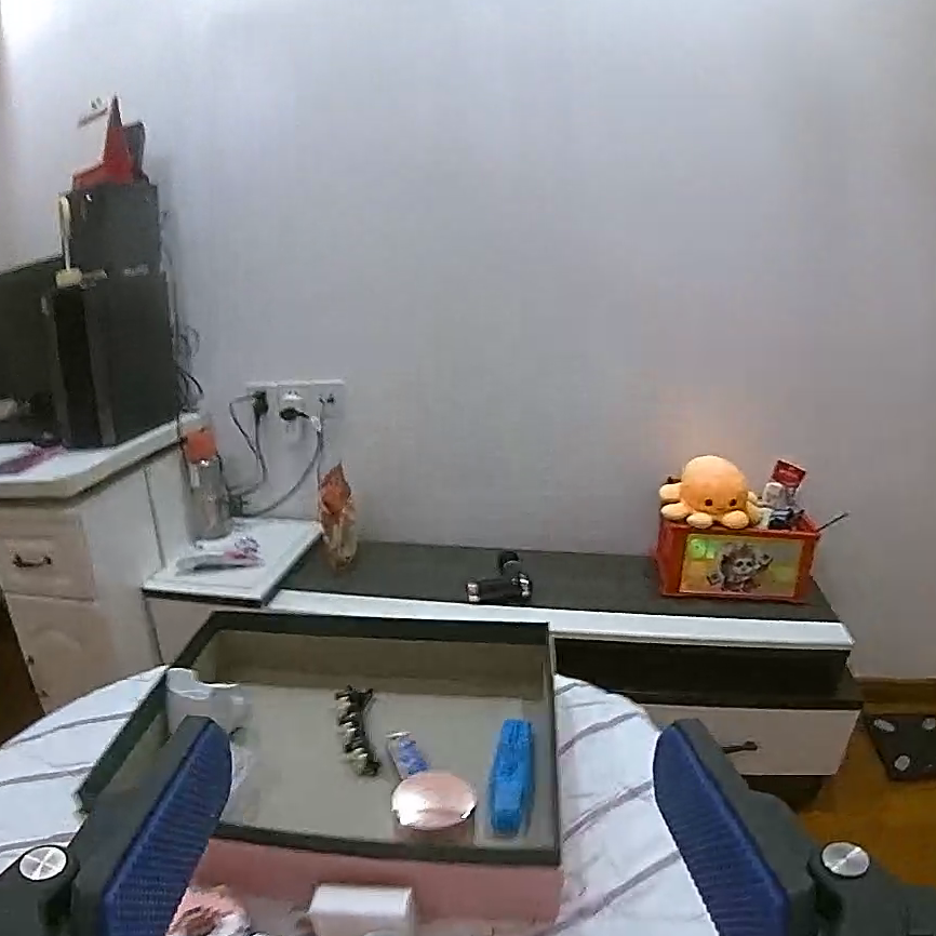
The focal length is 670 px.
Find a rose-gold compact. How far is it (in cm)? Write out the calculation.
Position in the image: (429, 803)
Endpoints: (392, 802), (476, 802)
Size in the image = 476 − 392 = 84 px
Real size ≈ 4.5 cm
Distance from the camera = focal length × real size / size in the image = 670 × 4.5 / 84 = 35.9 cm
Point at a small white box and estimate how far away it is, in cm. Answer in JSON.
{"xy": [345, 910], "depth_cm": 29.7}
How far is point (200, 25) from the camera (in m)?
1.189
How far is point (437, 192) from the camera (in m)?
1.292
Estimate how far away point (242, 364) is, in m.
1.523
